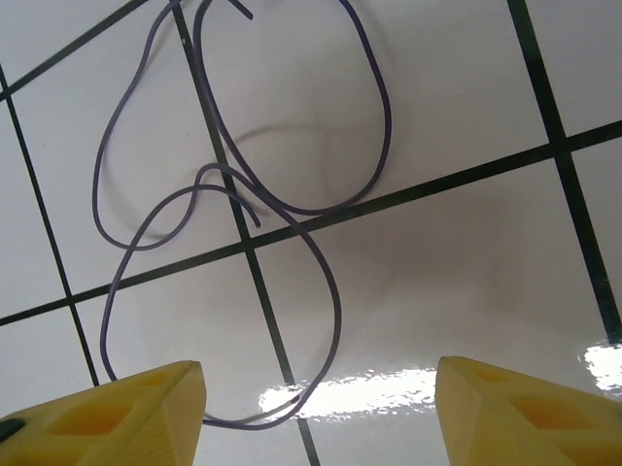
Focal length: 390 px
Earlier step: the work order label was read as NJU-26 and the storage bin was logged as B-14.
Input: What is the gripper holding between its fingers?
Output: The gripper isn't holding anything between its fingers.
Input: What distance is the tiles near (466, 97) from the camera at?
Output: 4.2 inches
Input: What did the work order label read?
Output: The work order label read NJU-26.
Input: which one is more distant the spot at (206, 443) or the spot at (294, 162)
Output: the spot at (206, 443)
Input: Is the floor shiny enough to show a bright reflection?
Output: Yes, there is a bright reflection on the floor.
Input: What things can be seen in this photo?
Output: A thin, dark purplish cable, white floor tiles with dark grout lines, and two yellow gripper fingers are in view.
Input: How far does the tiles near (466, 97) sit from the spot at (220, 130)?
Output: 3.2 inches
